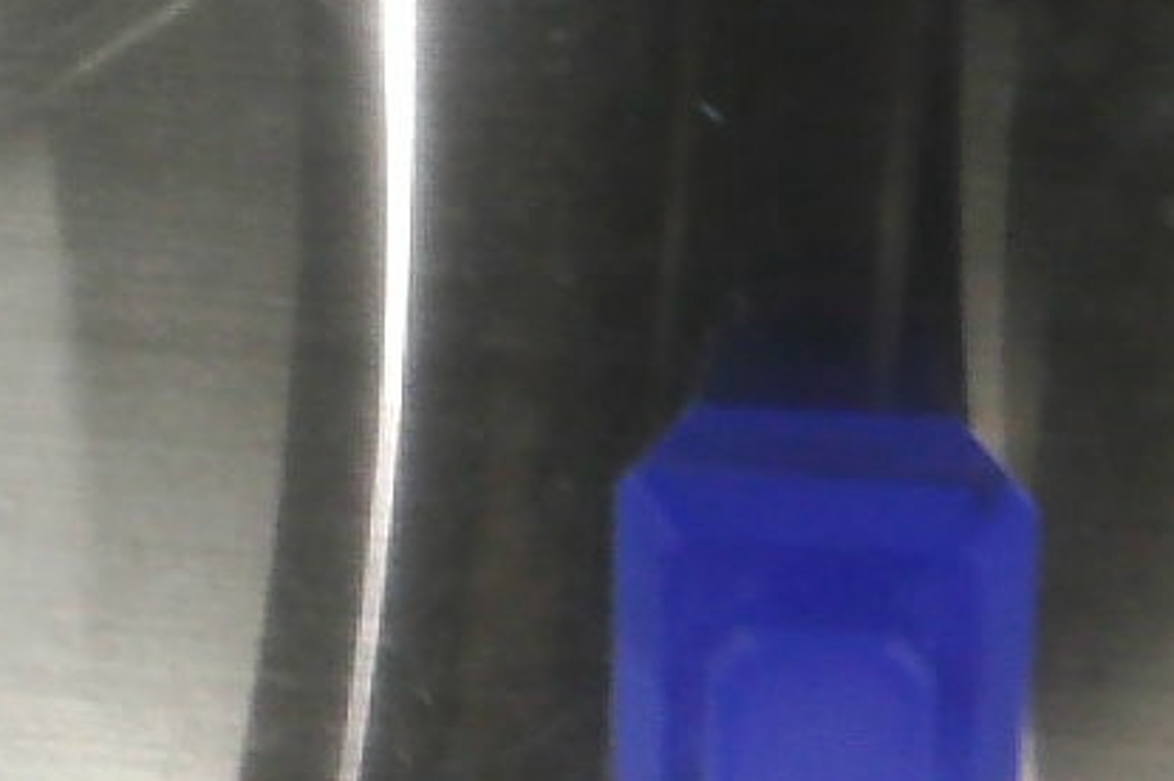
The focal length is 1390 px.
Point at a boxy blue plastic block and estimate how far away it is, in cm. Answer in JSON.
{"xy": [824, 570], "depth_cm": 14.8}
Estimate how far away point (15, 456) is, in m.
0.216
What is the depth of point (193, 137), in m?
0.209
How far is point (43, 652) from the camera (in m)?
0.221
